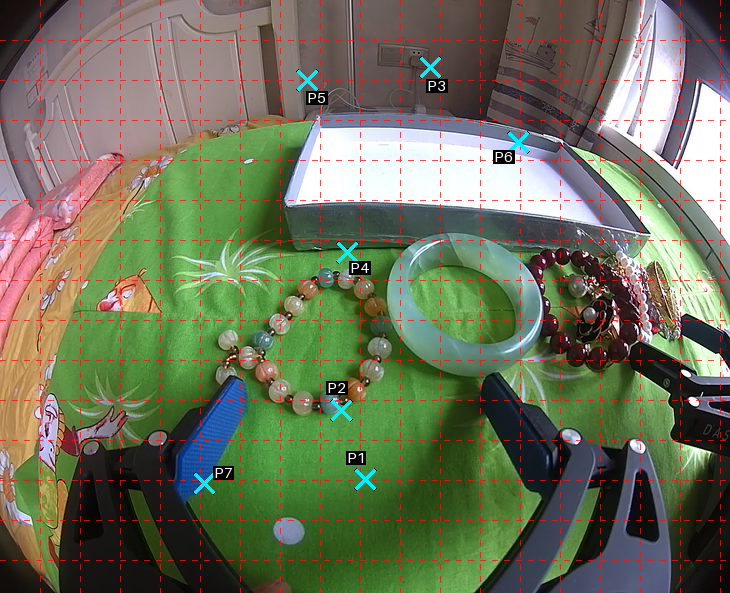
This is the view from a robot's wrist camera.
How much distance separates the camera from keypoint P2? Approximately 10.9 centimeters
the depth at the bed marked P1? Approximately 9.2 centimeters
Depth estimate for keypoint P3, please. Approximately 70.7 centimeters
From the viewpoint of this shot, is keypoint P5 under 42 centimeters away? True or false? False
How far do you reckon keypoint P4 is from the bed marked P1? Approximately 11.8 centimeters
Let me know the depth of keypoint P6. Approximately 24.7 centimeters
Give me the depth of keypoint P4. Approximately 16.0 centimeters
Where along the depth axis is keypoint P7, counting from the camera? Approximately 6.5 centimeters
